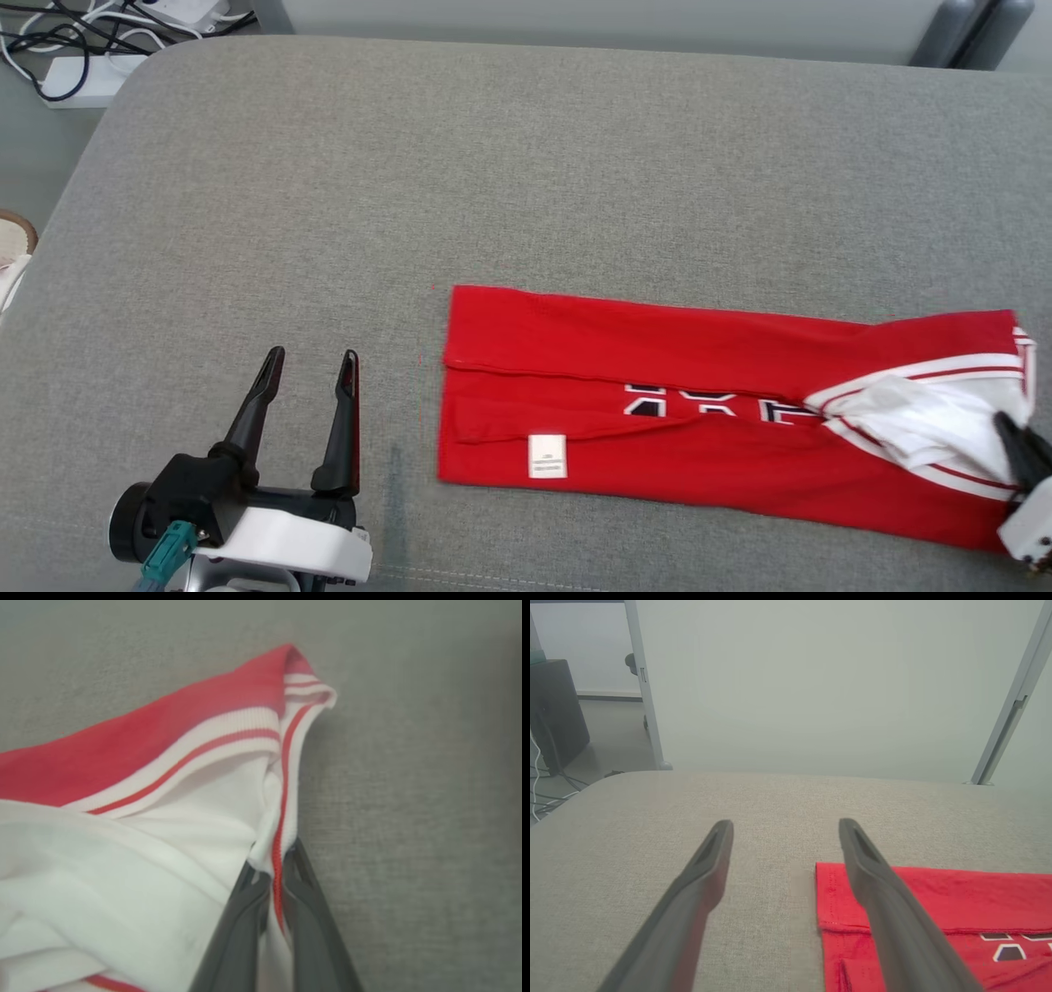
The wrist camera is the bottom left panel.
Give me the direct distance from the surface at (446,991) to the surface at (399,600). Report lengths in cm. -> 18.0 cm.
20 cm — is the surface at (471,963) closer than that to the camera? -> Yep.
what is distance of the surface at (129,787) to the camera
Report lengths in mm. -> 127 mm.
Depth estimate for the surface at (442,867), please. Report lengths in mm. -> 89 mm.
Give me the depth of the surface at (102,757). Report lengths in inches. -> 5.6 in.
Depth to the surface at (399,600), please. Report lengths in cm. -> 15.7 cm.
